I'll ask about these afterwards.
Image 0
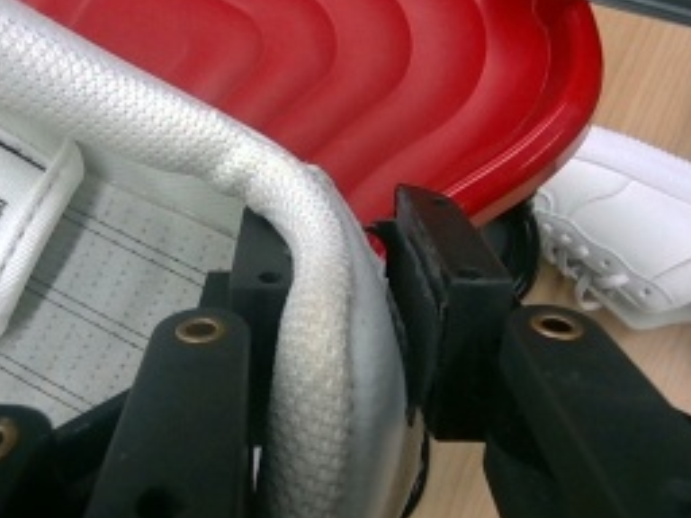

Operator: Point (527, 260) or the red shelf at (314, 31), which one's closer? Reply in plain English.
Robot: Pretty sure it's the red shelf at (314, 31).
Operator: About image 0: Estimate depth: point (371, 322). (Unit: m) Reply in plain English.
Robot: It's about 0.087 m away.
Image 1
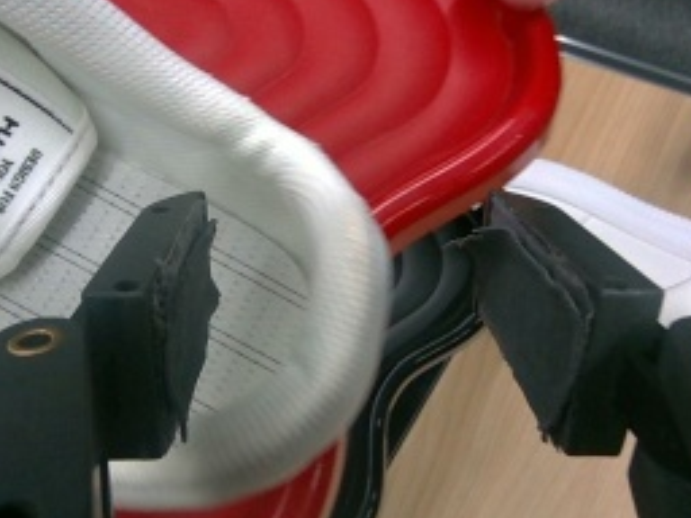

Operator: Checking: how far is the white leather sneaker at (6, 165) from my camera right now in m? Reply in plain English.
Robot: I'd estimate 0.147 m.
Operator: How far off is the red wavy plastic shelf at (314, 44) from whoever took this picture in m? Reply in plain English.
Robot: Around 0.219 m.
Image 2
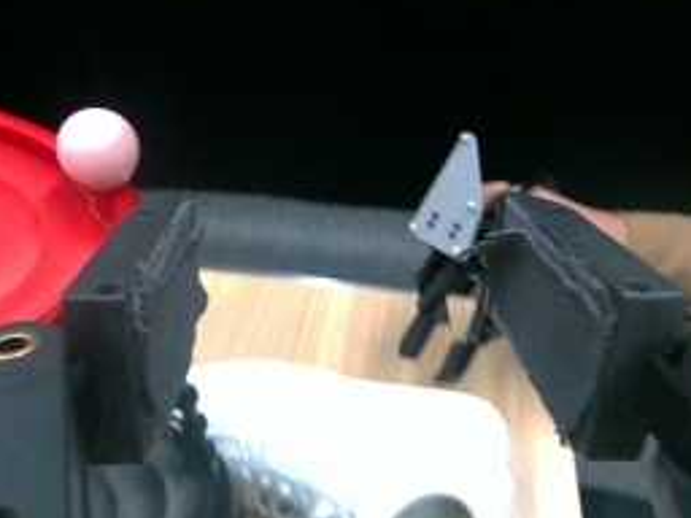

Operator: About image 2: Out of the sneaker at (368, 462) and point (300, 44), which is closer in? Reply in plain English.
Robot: Looks like the sneaker at (368, 462).
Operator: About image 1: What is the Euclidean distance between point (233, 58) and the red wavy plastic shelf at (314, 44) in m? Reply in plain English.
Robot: My estimate is 0.031 m.
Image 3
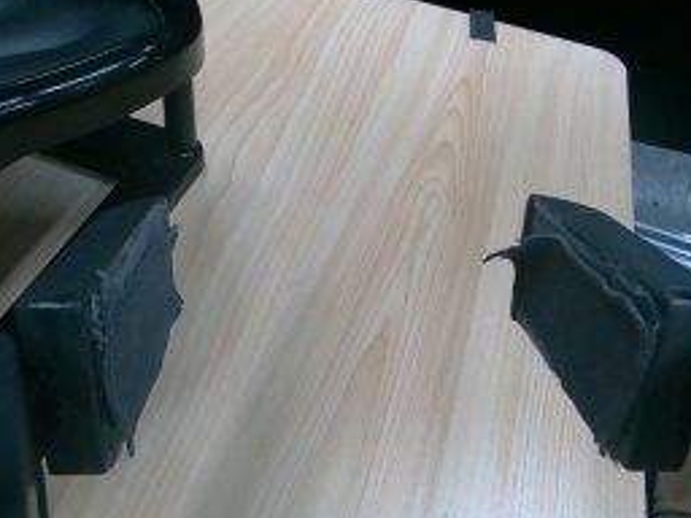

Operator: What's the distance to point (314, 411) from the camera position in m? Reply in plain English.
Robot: 0.250 m or so.
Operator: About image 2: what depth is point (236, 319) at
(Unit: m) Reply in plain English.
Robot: Close to 0.599 m.
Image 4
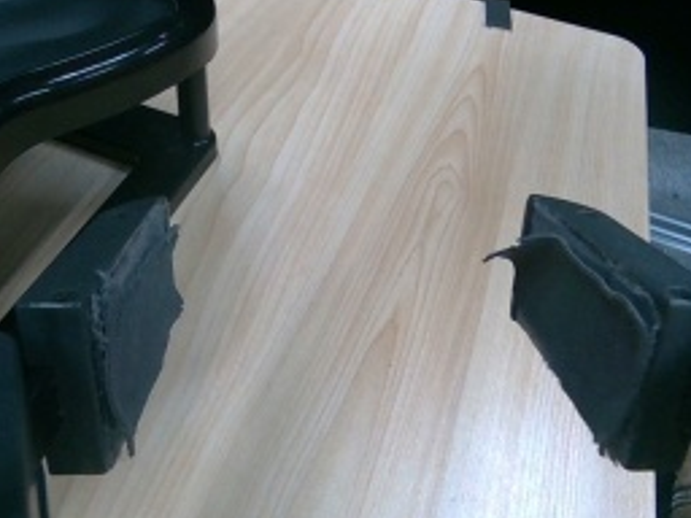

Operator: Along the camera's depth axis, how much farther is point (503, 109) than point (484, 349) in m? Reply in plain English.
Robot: I'd say 0.120 m.
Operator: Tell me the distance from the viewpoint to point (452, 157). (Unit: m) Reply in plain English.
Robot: 0.361 m from the camera.
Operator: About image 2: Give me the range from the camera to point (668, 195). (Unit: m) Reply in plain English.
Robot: Somewhere near 1.116 m.
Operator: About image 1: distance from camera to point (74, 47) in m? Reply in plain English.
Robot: It's about 0.144 m away.
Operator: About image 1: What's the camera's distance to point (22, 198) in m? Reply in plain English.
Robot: Its depth is about 0.148 m.
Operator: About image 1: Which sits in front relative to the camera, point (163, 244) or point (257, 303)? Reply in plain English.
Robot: Point (163, 244) is nearer the lens.
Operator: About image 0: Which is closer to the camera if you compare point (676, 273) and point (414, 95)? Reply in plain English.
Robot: Should be point (414, 95).
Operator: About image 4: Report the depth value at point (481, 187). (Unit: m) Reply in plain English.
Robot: Looks like 0.348 m.
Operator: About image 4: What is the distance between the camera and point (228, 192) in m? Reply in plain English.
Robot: It's 0.318 m away.
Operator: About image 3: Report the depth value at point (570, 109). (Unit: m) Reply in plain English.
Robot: Close to 0.425 m.
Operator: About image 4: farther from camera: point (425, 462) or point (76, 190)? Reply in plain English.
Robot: The more distant is point (76, 190).
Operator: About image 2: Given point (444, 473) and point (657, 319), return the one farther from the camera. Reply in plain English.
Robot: It's point (444, 473).
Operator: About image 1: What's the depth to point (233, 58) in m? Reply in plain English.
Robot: Roughly 0.216 m from the viewpoint.
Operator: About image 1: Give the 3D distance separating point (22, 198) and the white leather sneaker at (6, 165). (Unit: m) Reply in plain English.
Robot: roughly 0.009 m
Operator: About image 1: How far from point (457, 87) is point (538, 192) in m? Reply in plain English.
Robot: Around 0.226 m, point to point.
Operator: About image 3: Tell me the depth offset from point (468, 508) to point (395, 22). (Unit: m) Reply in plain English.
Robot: Depth difference is 0.232 m.
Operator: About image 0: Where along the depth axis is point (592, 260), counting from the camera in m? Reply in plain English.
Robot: Roughly 0.432 m from the viewpoint.
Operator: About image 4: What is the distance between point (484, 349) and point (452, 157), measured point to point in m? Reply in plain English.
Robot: My estimate is 0.132 m.
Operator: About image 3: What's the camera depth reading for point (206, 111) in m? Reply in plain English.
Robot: About 0.362 m.
